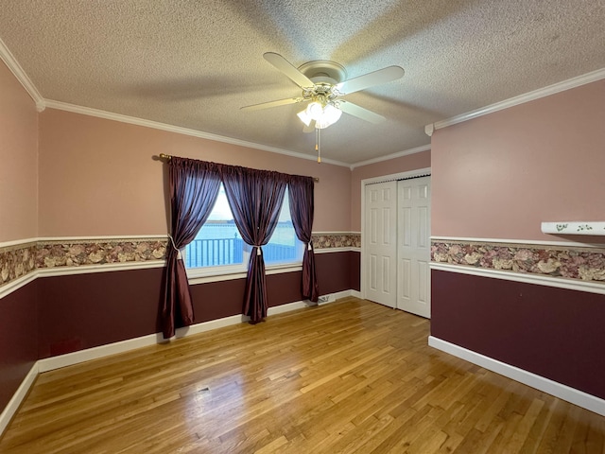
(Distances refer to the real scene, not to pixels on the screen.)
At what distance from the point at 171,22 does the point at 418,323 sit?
3873mm

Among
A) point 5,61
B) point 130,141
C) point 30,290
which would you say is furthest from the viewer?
point 130,141

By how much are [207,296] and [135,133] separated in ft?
6.47

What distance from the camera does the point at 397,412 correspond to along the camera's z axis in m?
1.84

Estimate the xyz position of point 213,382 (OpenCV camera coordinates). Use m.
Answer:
(-0.75, 1.30, 2.17)

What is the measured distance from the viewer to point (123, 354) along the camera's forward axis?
2.61m

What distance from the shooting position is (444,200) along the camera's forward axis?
2723 mm

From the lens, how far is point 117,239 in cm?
265

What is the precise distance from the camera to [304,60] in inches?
67.2

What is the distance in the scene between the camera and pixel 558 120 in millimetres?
2025

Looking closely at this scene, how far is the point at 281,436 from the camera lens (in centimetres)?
163

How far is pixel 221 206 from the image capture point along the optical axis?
3.32 meters

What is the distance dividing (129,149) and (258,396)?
266cm

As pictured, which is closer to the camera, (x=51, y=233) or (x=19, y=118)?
(x=19, y=118)

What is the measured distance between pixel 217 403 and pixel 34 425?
45.3 inches

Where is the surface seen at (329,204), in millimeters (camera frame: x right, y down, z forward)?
(449, -370, 4344)

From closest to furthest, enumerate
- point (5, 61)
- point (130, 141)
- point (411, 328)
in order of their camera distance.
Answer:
point (5, 61) < point (130, 141) < point (411, 328)

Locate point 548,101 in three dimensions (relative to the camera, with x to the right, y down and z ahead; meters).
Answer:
(1.95, -0.99, 2.07)

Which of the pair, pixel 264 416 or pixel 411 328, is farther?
pixel 411 328

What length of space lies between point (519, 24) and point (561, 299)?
1.95 meters

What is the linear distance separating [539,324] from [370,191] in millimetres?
2775

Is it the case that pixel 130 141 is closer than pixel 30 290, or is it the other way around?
pixel 30 290

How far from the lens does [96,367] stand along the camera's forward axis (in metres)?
2.38
